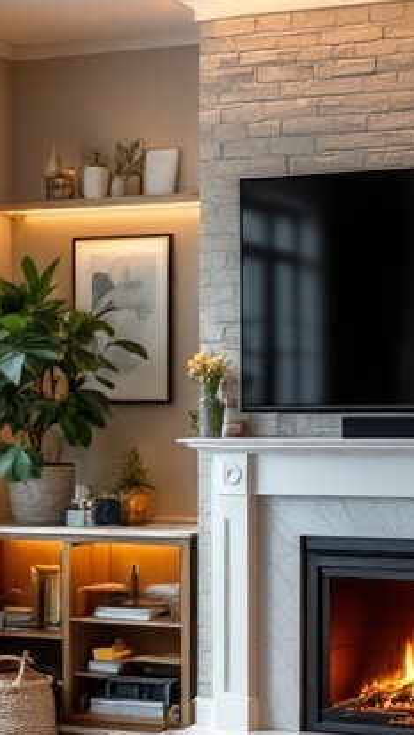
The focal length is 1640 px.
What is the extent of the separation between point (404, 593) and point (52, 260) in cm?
239

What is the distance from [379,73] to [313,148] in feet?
1.28

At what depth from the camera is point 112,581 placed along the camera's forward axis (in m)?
7.46

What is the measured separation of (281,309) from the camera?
6679 millimetres

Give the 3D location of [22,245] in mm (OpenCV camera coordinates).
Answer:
(-857, -557, 7852)

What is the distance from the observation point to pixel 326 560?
21.4ft

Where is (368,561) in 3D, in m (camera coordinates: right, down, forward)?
(0.64, 0.76, 6.42)

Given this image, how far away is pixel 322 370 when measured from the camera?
659 centimetres

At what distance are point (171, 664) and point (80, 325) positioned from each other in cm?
150

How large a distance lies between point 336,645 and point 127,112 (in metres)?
2.61

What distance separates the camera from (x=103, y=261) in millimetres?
7560

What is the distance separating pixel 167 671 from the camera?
7171mm

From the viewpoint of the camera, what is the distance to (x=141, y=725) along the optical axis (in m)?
6.94

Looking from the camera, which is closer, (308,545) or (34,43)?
(308,545)

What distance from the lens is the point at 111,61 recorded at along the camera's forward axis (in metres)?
7.63

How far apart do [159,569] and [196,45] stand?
2.31 metres

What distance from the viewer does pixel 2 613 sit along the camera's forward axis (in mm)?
7271

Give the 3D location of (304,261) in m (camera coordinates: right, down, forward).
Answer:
(0.39, -0.42, 6.64)

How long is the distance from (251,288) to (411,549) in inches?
49.7
